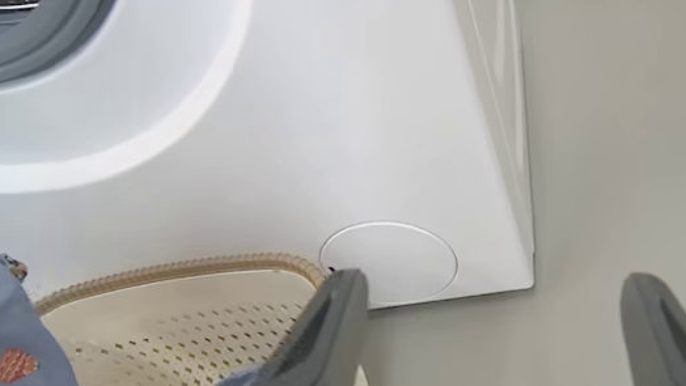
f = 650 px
| the surface at <26, 89> depth estimate | 45 cm |
| distance camera to the basket at <198, 343> | 57 cm |
| depth reading for the surface at <475, 38> | 37 cm |
| the surface at <415, 62> distance from viewpoint | 36 cm |
| Distance (the basket at <198, 343>, the surface at <415, 62>) | 32 cm |
